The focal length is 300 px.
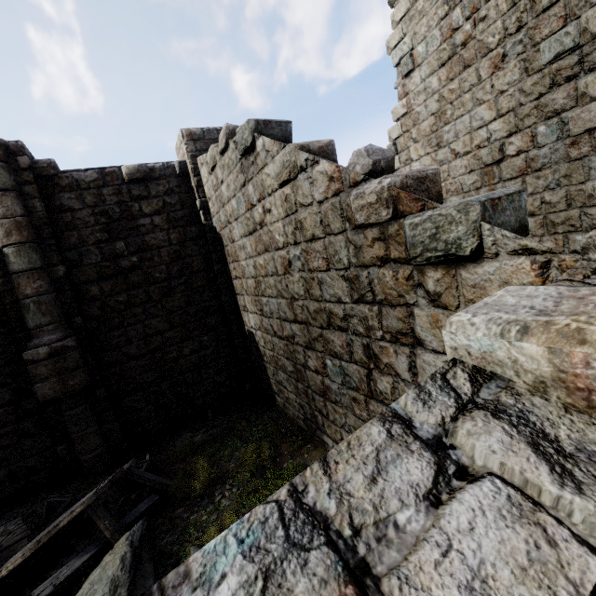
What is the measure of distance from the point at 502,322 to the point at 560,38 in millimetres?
6664

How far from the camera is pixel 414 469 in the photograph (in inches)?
36.7

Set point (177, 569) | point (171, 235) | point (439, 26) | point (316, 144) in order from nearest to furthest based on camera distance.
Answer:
point (177, 569) → point (316, 144) → point (439, 26) → point (171, 235)

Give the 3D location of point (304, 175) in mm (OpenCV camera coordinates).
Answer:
(86, -1740, 4234)

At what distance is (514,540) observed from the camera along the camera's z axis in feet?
2.41

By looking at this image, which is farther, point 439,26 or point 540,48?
point 439,26

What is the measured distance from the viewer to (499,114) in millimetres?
6062

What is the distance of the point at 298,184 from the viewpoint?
4.41 meters

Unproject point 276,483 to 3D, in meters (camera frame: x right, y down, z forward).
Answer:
(-0.37, 3.14, 5.04)

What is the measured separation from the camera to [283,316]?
20.2ft

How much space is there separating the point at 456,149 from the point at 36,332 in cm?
1090

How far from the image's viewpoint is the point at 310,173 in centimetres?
409

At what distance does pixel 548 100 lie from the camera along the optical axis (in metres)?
5.27

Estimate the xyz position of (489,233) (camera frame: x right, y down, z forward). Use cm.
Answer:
(150, -51, 233)

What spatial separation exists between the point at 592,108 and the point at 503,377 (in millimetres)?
6219

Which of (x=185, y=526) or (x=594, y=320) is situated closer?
(x=594, y=320)

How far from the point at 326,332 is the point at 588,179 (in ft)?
17.0

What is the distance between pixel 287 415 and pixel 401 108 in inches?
354

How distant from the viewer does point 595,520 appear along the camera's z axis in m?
0.74

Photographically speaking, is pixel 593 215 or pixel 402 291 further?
pixel 593 215

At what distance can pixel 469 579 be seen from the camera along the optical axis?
2.25 ft

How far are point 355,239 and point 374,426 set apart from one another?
2.85 metres

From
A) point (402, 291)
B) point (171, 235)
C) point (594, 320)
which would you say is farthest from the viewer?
point (171, 235)
